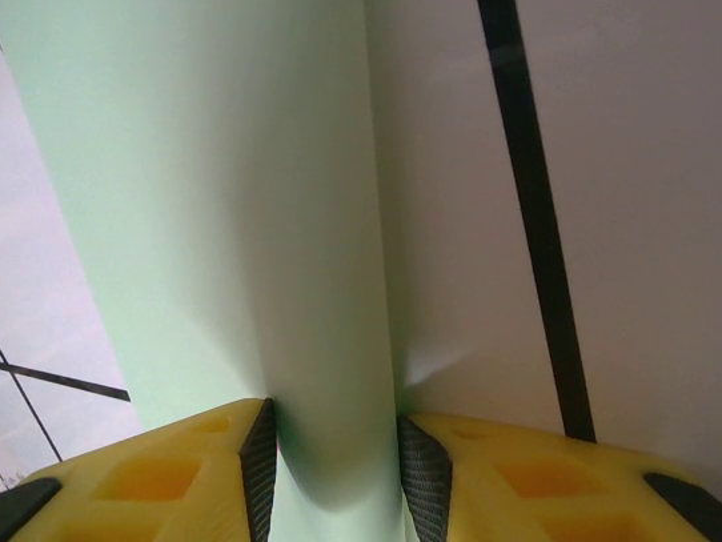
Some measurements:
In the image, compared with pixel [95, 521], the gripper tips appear higher.
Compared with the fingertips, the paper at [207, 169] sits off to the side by 2 cm left.
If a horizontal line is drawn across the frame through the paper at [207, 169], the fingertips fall below it.
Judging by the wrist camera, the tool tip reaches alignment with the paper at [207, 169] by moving up.
